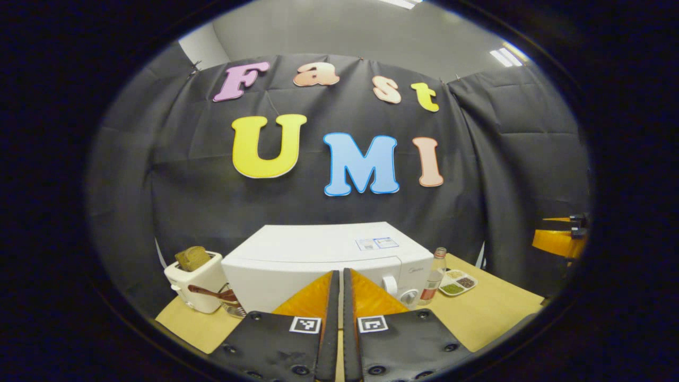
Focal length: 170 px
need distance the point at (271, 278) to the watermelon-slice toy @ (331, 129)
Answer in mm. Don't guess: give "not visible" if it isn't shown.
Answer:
not visible
Please report the distance between the lens and the point at (369, 147). Answer in mm.
Answer:
800 mm.
depth from camera for the point at (280, 201)
Answer in mm.
Answer:
708 mm.
Can you see the white microwave oven? Answer yes or no.
Answer:
Yes.
